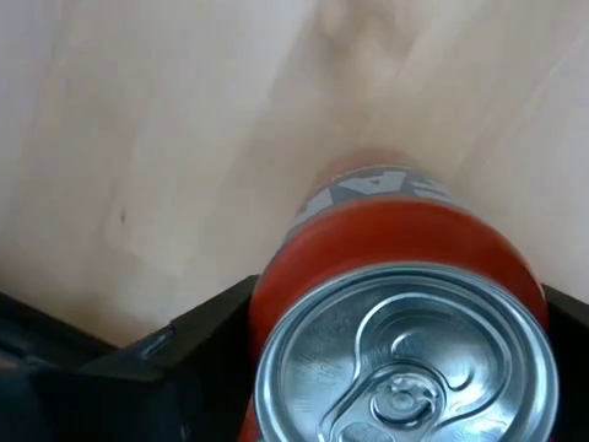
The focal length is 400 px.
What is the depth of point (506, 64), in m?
0.178
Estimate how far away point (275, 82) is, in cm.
18.3
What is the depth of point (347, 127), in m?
0.188
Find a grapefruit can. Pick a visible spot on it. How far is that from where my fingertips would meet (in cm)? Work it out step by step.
Where the fingertips would meet: pixel (374, 295), depth: about 11.0 cm
Grapefruit can: pixel (403, 351), depth: about 8.1 cm
Ahead = object depth - fingertip depth = 8.1 - 11.0 = -2.9 cm
Right of the fingertips: about 0.3 cm
Down from the fingertips: about 0.7 cm
Distance = sqrt(ahead^2 + right^2 + down^2) = sqrt((-2.9)^2 + 0.3^2 + 0.7^2) = 3.0 cm
